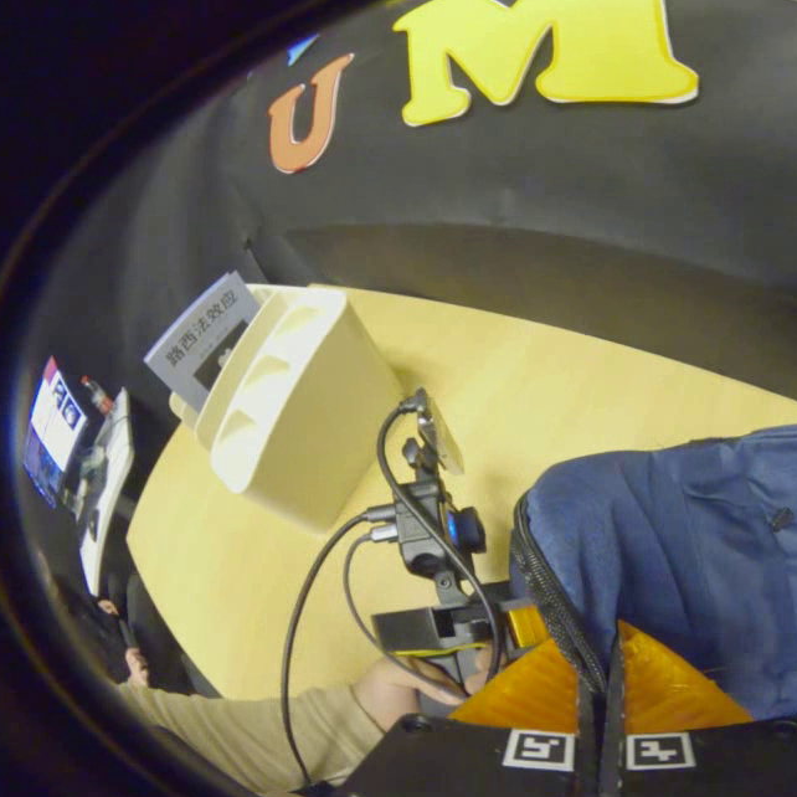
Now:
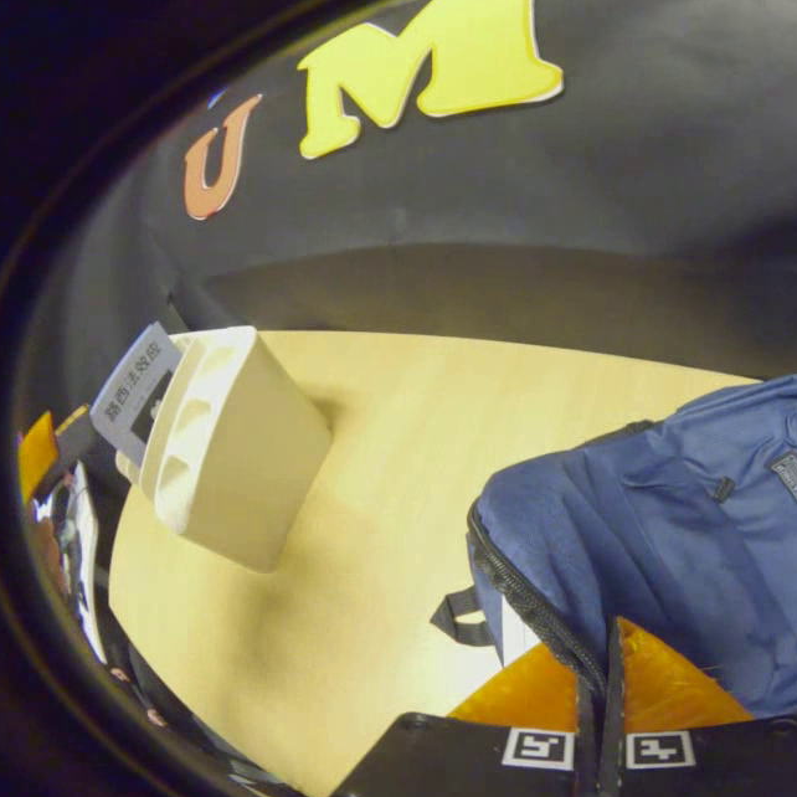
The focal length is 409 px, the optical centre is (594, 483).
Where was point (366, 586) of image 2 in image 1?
hidden
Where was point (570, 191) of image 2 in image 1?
[692, 203]
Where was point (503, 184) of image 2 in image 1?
[623, 183]
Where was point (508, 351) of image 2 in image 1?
[599, 348]
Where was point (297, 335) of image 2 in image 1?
[380, 297]
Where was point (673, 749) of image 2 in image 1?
on the gripper
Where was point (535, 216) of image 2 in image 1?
[652, 222]
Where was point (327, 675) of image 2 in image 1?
[359, 639]
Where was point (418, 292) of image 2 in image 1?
[517, 275]
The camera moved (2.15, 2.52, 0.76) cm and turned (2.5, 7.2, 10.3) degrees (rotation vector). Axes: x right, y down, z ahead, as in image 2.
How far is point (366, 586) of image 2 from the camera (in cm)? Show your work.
Match in image 1: hidden, so can't triangulate
Estimated depth: about 35.9 cm
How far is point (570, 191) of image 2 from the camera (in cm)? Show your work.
Match in image 1: (692, 203)
Lens distortion: too large to triangulate
Estimated depth: about 27.0 cm
